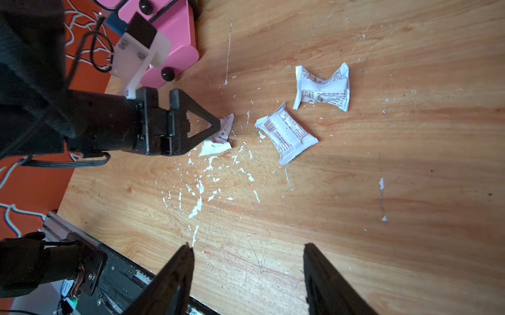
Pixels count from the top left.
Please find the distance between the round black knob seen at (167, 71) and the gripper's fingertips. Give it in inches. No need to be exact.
17 inches.
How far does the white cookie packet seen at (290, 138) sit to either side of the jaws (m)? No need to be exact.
Right by 0.06 meters.
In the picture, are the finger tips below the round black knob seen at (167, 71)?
Yes.
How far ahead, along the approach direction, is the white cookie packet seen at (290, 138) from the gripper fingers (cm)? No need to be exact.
16 centimeters.
